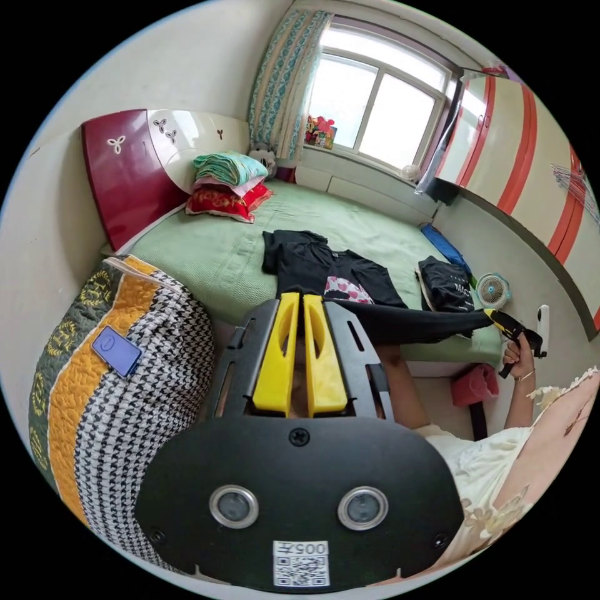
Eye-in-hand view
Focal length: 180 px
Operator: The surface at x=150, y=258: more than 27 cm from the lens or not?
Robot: yes
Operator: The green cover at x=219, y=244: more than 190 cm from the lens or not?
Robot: no
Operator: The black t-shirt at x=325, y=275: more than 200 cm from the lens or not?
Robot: no
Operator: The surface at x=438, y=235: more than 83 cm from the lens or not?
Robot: yes
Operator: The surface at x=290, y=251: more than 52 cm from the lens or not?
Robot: yes
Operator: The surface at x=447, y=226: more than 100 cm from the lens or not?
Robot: yes
